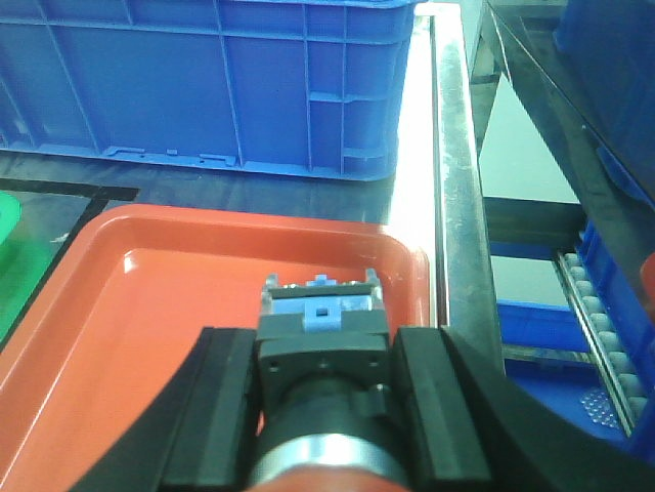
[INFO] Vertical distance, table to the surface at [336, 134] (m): 0.050
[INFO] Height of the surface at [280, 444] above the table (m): 0.220
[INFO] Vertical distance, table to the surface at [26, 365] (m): 0.026
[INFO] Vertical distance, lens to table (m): 0.309
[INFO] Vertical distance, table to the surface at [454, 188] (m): 0.019
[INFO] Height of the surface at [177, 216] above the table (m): 0.032
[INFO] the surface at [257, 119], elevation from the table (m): 0.059
